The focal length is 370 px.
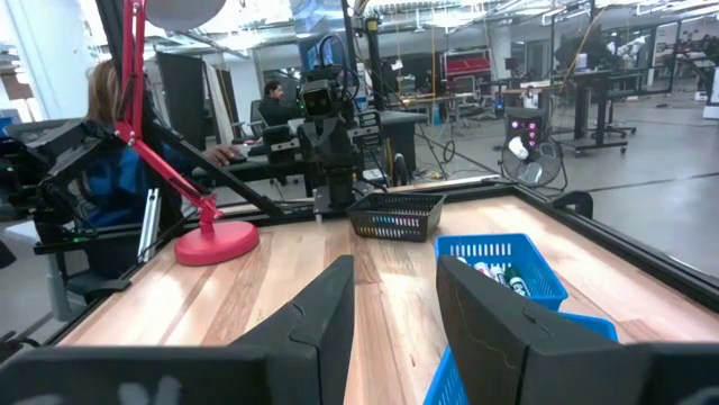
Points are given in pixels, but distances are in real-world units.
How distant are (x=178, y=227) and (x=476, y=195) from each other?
24.39 inches

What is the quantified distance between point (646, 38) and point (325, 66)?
4.60 meters

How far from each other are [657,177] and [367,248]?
384.7 cm

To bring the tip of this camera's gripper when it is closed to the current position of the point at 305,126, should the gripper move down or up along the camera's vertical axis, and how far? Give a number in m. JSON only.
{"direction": "up", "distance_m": 0.139}

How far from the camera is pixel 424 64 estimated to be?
12.197 ft

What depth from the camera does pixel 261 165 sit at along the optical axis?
3.711 feet

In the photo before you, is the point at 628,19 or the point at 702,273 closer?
the point at 702,273

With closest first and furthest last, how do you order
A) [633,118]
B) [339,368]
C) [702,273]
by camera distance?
1. [339,368]
2. [702,273]
3. [633,118]

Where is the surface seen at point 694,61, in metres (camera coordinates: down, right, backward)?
(-1.499, 3.473, -3.776)

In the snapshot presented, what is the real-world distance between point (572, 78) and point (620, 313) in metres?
4.14

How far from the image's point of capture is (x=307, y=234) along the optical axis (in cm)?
68.6

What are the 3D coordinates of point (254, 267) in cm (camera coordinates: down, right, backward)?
(9.8, -16.9, -57.9)

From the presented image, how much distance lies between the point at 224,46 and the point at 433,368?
3.80 meters

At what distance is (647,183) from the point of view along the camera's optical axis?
3.26m

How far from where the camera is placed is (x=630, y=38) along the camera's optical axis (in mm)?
3745

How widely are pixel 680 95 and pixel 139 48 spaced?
514.5 cm

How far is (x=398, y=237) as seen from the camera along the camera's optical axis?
61.1 centimetres

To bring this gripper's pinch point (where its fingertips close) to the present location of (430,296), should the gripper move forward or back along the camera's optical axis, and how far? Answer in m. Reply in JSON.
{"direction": "forward", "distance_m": 0.340}

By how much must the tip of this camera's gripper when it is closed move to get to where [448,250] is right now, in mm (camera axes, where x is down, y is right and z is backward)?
(39, 102, -362)

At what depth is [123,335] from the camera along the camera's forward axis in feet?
1.43

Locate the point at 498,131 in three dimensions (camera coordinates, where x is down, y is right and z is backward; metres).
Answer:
(-0.799, 1.475, -3.924)

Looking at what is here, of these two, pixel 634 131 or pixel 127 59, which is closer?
pixel 127 59

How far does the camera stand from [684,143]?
3.84 meters

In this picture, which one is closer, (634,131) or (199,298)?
(199,298)

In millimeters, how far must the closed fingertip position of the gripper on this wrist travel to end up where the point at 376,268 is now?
428

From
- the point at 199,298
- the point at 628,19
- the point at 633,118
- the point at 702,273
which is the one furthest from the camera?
the point at 633,118

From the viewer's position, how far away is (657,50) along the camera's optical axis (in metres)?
3.79
